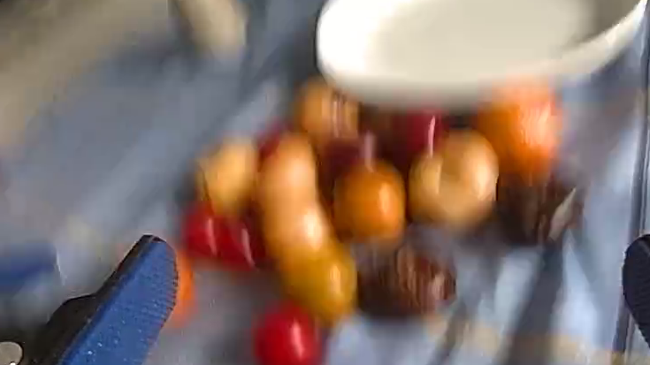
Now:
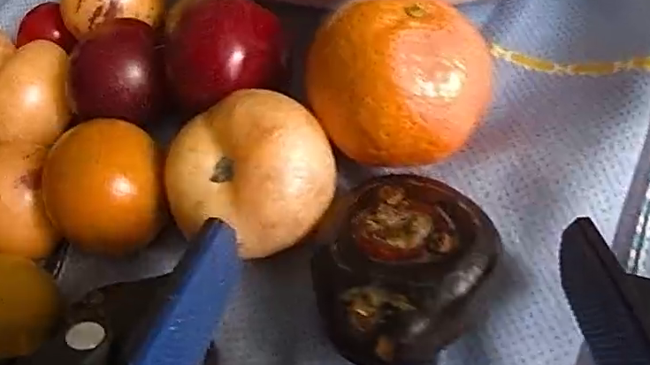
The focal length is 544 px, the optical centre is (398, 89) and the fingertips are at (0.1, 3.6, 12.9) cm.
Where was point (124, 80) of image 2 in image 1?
[362, 150]
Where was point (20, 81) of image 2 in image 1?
[294, 155]
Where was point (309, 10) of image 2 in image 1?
[450, 102]
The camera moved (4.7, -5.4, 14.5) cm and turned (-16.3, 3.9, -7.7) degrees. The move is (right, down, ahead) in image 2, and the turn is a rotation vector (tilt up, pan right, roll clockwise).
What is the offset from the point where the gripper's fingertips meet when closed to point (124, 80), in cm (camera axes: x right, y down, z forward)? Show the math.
Match in image 1: (362, 150)
Lens distortion: too large to triangulate
Estimated depth ≈ 14.8 cm
Right of the camera ≈ -8.2 cm
Down from the camera ≈ -0.3 cm
From the fingertips = (right, down, depth) - fingertips = (-8.2, -0.3, 14.8) - (0.1, 3.6, 12.9) = (-8.3, -3.9, 1.9) cm
Would the fingertips close on that exact spot? no
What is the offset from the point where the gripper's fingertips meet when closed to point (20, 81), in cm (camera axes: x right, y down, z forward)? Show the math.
Match in image 1: (294, 155)
Lens distortion: too large to triangulate
Estimated depth ≈ 14.9 cm
Right of the camera ≈ -12.6 cm
Down from the camera ≈ -0.3 cm
From the fingertips = (right, down, depth) - fingertips = (-12.6, -0.3, 14.9) - (0.1, 3.6, 12.9) = (-12.7, -3.9, 2.0) cm
Would the fingertips close on that exact spot? no
